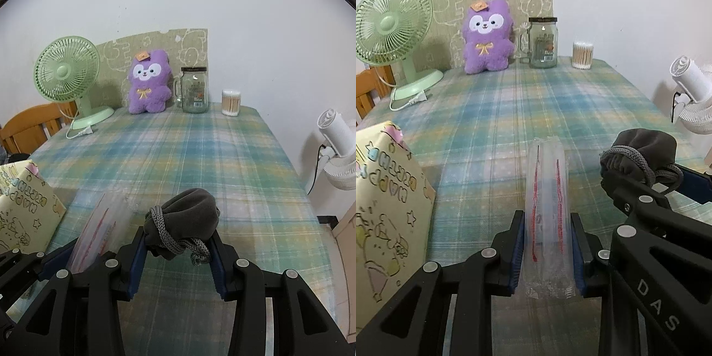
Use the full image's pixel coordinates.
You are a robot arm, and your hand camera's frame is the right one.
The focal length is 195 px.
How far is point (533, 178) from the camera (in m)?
0.120
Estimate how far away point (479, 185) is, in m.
0.197
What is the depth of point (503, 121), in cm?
28.1
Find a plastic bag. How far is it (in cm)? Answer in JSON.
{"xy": [547, 198], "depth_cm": 11.1}
